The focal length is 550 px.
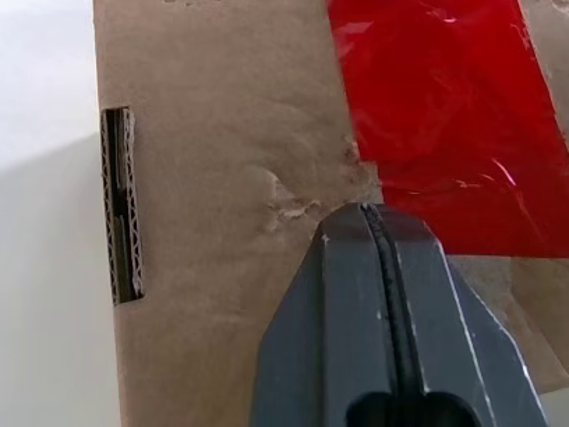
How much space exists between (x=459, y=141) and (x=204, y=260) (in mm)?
62

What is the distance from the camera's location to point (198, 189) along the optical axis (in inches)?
4.17

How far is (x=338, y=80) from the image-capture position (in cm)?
12.0

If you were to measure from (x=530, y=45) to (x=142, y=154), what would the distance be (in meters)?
0.100

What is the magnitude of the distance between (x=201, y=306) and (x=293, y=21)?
67mm

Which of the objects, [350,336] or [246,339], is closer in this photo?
[350,336]

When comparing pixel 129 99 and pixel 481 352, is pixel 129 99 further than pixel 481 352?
Yes

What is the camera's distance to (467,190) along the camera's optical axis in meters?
0.116

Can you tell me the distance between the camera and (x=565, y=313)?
0.363ft

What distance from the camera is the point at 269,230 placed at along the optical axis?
10.5 cm

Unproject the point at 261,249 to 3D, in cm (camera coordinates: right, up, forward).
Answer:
(-0.4, -0.7, 10.4)

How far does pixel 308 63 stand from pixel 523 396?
8.4 cm

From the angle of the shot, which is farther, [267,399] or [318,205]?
[318,205]

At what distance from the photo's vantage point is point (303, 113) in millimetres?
115

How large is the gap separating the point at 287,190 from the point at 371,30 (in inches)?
1.88

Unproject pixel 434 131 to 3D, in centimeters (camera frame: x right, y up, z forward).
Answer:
(3.3, 1.8, 12.0)

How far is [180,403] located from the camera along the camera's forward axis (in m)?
0.092

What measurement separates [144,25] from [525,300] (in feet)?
0.322

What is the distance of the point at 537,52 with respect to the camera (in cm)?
13.5

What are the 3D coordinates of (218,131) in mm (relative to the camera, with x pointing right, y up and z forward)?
(-13, 16, 111)

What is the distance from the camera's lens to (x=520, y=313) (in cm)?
10.9
